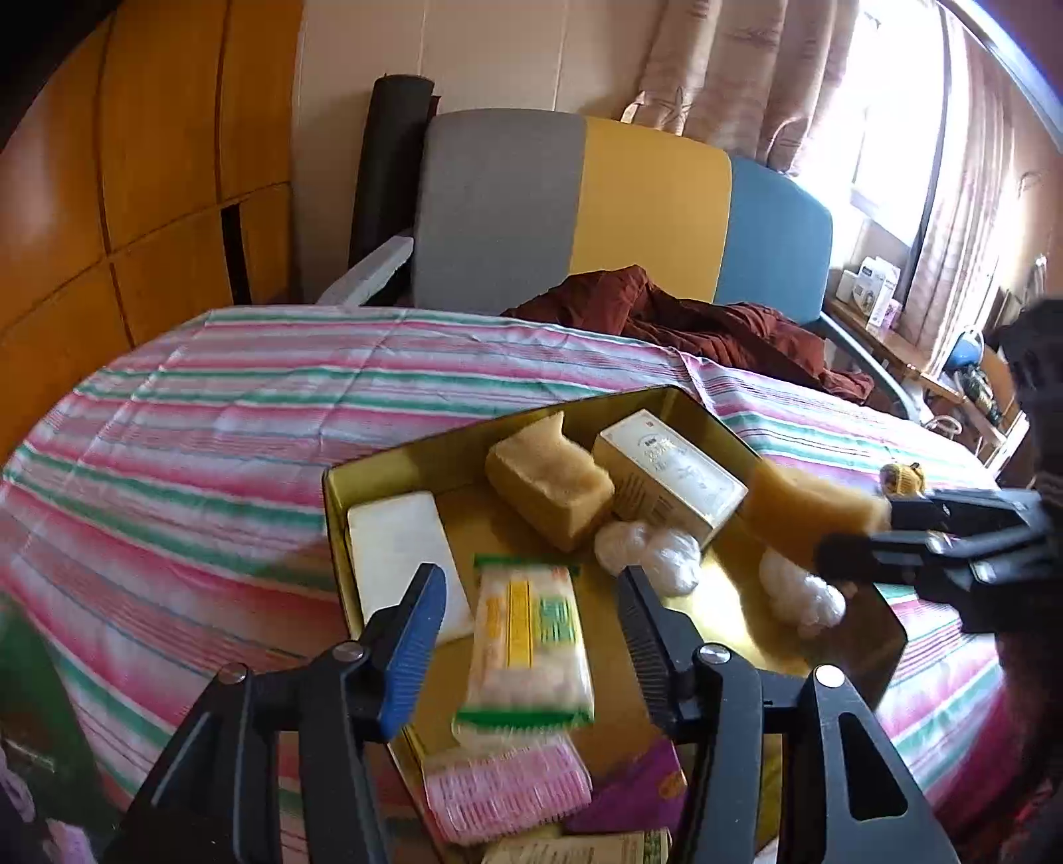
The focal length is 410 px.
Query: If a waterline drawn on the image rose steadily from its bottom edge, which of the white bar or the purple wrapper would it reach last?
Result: the white bar
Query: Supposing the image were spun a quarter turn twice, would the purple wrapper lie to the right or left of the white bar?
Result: left
